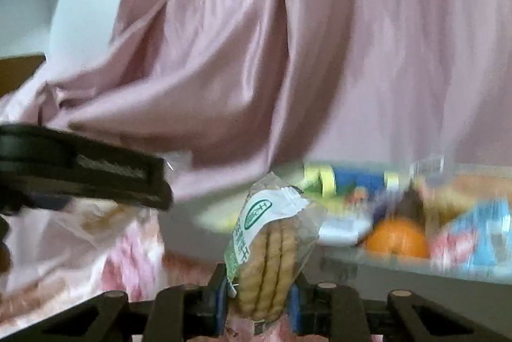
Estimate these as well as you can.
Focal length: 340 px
Operator: In a camera coordinate system whose z axis points into the scene, would the small round orange fruit near column 399, row 236 sit at a higher z than the biscuit packet near column 276, row 230?
Robot: yes
Operator: Which side edge of the image is the biscuit packet near column 276, row 230 not nearer to than the small round orange fruit near column 399, row 236, left or right?
Robot: right
Operator: As the camera sees it, on which side, right or left, is the biscuit packet near column 276, row 230 free to be touched without a sideways swipe also catching the small round orange fruit near column 399, row 236?
Robot: left
Operator: Suppose scene points in front of the lens get negative z values. Which object's z is the maximum of the two, the small round orange fruit near column 399, row 236 or the biscuit packet near column 276, row 230?
Robot: the biscuit packet
